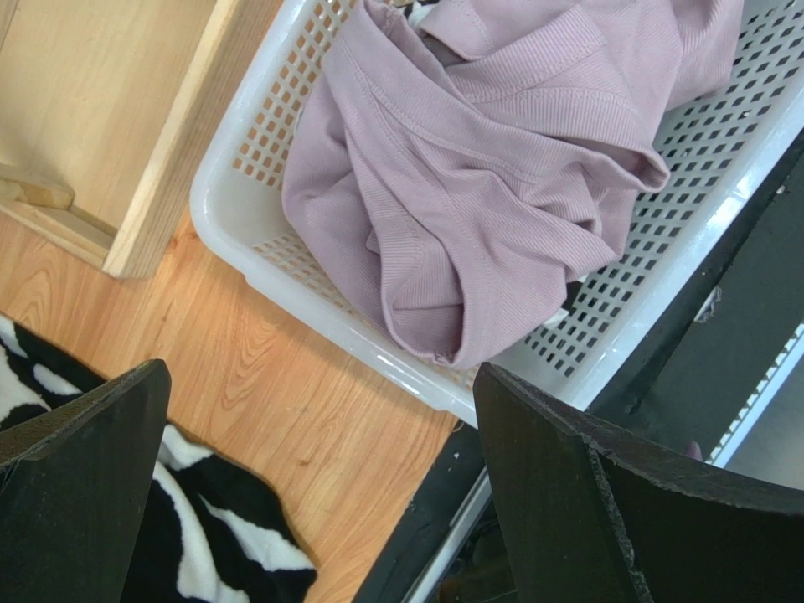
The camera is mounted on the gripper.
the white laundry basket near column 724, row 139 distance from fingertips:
28.5 centimeters
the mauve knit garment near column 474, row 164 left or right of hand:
Right
